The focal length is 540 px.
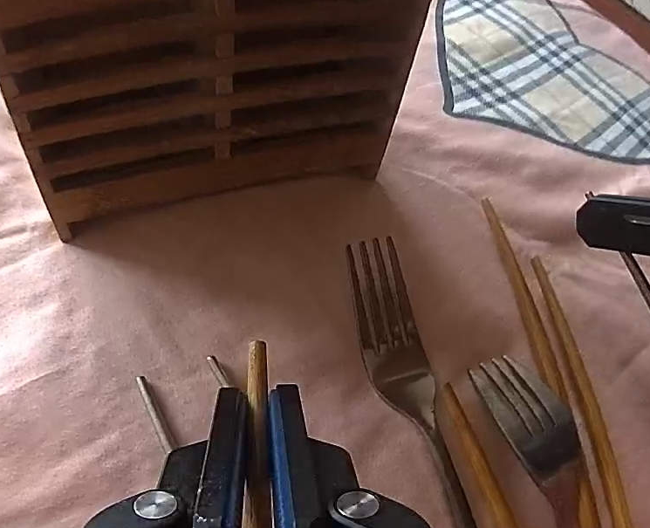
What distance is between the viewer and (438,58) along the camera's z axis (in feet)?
1.00

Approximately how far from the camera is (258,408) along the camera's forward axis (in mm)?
122

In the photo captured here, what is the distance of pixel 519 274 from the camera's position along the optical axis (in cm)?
21.4

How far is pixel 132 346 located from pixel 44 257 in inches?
2.13

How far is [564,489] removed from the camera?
163 millimetres

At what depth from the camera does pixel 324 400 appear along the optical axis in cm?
17.4

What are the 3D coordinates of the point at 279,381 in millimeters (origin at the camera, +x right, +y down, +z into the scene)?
(-15, 39, 175)

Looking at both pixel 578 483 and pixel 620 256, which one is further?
pixel 620 256

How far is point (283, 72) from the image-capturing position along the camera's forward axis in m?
0.18

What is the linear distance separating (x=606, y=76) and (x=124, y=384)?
13.77 inches

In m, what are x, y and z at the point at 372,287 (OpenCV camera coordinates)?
(0.017, 0.008, 0.193)

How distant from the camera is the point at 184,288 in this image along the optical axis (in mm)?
189

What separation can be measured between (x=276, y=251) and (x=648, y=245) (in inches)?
5.51

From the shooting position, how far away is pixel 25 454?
143 millimetres

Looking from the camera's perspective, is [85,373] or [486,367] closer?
[85,373]

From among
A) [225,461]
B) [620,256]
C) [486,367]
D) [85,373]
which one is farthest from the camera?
[620,256]

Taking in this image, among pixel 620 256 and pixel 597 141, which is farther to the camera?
pixel 597 141

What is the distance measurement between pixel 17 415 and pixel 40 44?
0.380ft

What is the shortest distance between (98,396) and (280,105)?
119 millimetres

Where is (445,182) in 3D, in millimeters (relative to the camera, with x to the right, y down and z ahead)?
(56, -37, 243)

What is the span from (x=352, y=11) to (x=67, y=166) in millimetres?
109

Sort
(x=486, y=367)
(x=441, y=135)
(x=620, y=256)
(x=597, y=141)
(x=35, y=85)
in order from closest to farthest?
(x=35, y=85) < (x=486, y=367) < (x=620, y=256) < (x=441, y=135) < (x=597, y=141)

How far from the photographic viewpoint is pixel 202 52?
0.15 m
